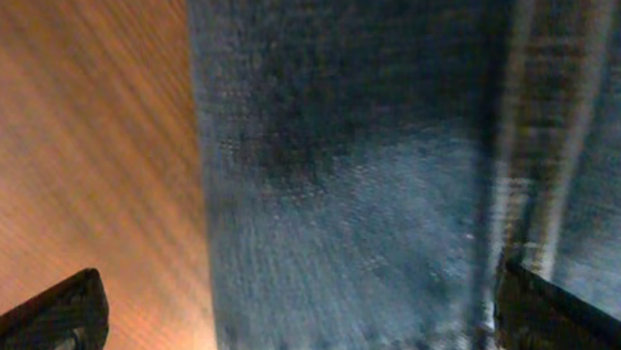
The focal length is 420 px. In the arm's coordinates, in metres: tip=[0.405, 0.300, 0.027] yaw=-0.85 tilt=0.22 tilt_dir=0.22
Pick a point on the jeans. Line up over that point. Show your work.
Jeans: pixel (352, 5)
Where the gripper would land: (290, 223)
Offset right in the picture ≈ 0.016 m
Offset up in the picture ≈ 0.064 m
Picture right, in the arm's axes = (cos(yaw), sin(yaw)) = (cos(-0.85), sin(-0.85)) = (0.660, -0.751)
Picture up, in the arm's axes = (-sin(yaw), cos(yaw)) = (0.751, 0.660)
Move = offset right * picture right + offset up * picture up = 0.016 * (0.660, -0.751) + 0.064 * (0.751, 0.660) = (0.059, 0.030) m
Target = tip + move = (0.405, 0.300) + (0.059, 0.030) = (0.464, 0.330) m
Distance to move = sqrt(0.059^2 + 0.030^2) = 0.066 m
Lined up to begin with (within 0.02 m)? 0.066 >= 0.02, so no
